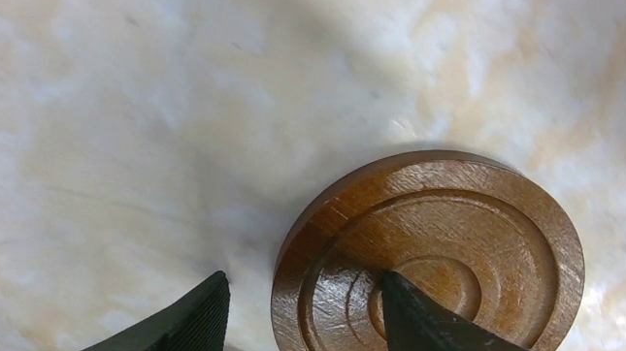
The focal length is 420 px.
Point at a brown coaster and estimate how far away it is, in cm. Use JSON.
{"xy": [436, 216], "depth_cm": 13.7}
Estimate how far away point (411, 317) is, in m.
0.11
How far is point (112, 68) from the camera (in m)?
0.12
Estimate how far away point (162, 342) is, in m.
0.09
